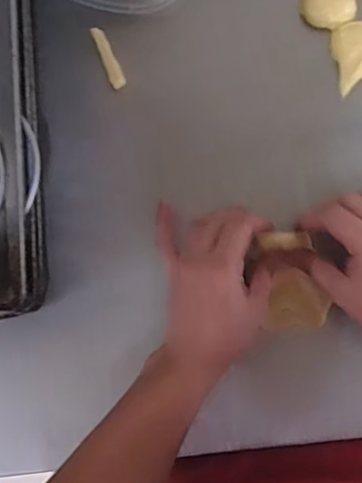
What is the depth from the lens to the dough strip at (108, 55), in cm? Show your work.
Edge pixels: (96, 27), (121, 88)
Actual size across the line of sight ≈ 6.6 cm
Size in the image = sqrt((121 - 96)^2 + (88 - 27)^2) = 66 px
Focal length ≈ 530 px
Distance = focal length * actual size / size in the image = 530 * 6.6 / 66 = 53.0 cm
